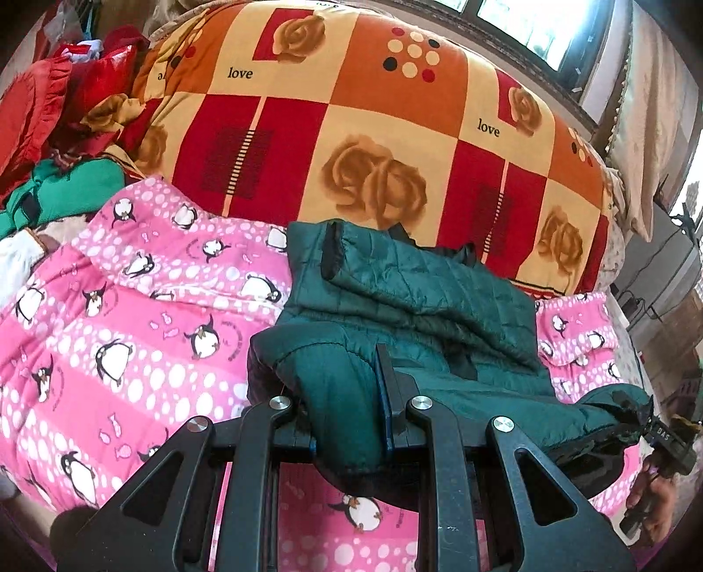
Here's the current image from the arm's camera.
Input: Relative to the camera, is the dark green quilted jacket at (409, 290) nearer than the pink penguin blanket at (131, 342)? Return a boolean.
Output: False
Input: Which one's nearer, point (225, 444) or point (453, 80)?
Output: Measured from the camera, the closer of point (225, 444) and point (453, 80) is point (225, 444).
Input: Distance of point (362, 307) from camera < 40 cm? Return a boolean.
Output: True
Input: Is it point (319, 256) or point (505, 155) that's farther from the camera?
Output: Comparing point (505, 155) and point (319, 256), the more distant object is point (505, 155).
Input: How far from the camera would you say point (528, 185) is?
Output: Judging by eye, point (528, 185) is 49.1 cm from the camera.
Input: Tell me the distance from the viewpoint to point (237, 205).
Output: The range from the camera to point (237, 205) is 45.4 cm.
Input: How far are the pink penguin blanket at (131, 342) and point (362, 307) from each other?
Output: The estimated distance from point (362, 307) to the pink penguin blanket at (131, 342) is 27.3 cm.
